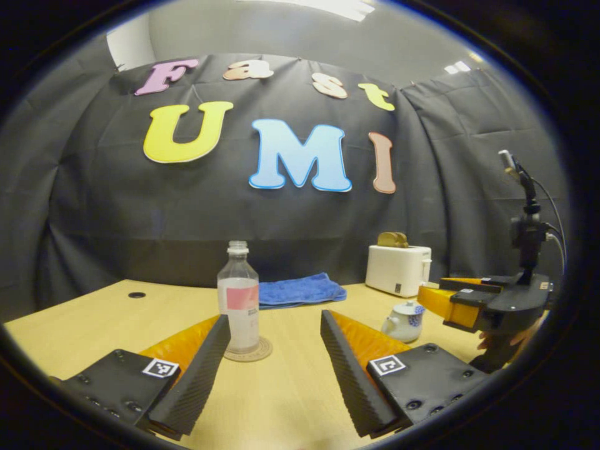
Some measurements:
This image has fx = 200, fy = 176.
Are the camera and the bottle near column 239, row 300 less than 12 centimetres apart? No
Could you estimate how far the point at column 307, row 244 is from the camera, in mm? Around 651 millimetres
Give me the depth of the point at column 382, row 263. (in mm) Around 614 millimetres
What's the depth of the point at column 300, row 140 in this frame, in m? Around 0.649 metres
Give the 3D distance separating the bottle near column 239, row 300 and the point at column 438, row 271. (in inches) Around 39.2 inches
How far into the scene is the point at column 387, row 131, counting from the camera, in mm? Around 805 millimetres
